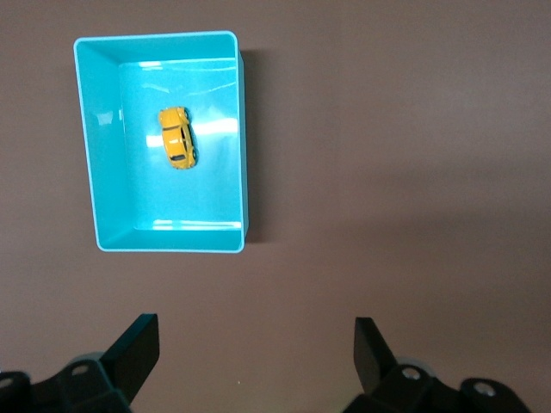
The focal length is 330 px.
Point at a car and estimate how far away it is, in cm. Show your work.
Location: (178, 148)
Opposite edges: (171, 108), (183, 169)
Size in the image = √((183 - 171)² + (169 - 108)²) = 62 px
Actual size ≈ 10.3 cm
Depth = focal length · actual size / size in the image = 330 · 10.3 / 62 = 54.8 cm
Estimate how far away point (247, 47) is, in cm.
55.4
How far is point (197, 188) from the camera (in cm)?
60.7
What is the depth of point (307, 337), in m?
0.64
